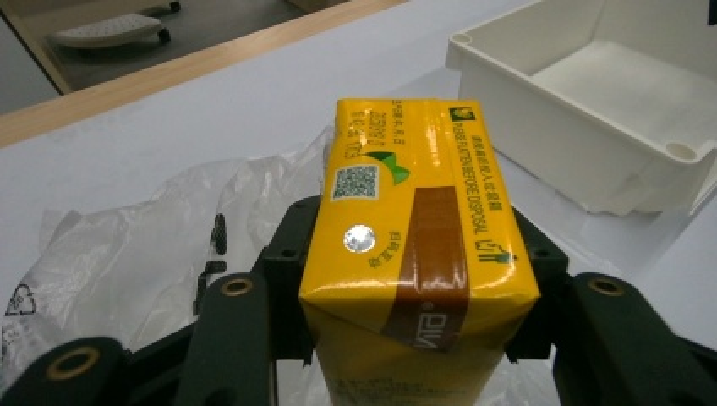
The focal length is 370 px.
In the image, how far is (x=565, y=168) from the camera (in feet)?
0.902

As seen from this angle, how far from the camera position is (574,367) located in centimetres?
6.6

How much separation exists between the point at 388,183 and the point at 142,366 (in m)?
0.058

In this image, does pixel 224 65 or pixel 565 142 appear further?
pixel 224 65

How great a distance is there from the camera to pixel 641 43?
1.397ft

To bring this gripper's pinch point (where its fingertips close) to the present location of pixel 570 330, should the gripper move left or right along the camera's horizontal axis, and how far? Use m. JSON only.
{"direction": "right", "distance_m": 0.030}

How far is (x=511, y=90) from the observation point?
0.907 ft

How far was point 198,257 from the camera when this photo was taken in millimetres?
250

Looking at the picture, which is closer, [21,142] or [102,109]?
[21,142]

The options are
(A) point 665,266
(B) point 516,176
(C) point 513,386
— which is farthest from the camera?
(B) point 516,176

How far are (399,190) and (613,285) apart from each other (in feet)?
0.145

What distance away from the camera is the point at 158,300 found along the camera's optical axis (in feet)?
0.746

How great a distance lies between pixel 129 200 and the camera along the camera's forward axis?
29.3 cm

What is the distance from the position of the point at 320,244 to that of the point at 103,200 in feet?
0.977

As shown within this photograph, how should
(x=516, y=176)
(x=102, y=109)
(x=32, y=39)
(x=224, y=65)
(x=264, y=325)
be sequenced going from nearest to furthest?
(x=264, y=325) → (x=516, y=176) → (x=102, y=109) → (x=224, y=65) → (x=32, y=39)

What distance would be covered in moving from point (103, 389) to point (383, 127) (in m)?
0.075

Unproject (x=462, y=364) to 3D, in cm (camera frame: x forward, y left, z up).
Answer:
(7.9, -2.2, -3.5)

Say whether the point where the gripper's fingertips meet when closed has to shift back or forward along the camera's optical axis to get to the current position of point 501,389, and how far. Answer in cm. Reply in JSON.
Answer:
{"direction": "forward", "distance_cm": 8.6}

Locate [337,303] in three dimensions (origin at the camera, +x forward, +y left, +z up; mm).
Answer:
(66, 4, -18)

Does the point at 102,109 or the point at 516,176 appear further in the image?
the point at 102,109

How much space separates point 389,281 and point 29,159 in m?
0.398

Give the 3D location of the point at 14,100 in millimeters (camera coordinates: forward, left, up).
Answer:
(1104, 1043, 310)

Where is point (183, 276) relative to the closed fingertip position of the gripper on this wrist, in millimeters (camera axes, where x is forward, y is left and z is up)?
(127, 125, -41)

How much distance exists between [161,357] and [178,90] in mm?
393

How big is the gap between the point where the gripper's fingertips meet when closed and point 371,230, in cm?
4.1

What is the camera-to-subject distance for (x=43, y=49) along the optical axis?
1094 mm

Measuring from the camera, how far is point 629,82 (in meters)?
0.400
